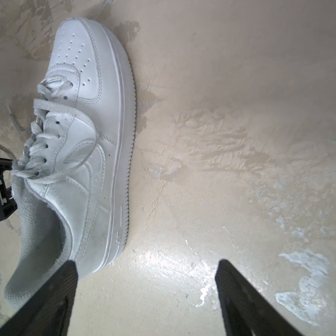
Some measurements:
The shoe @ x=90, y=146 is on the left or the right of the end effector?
My answer: left.

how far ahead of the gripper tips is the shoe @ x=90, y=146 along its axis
About 0.114 metres along the axis.

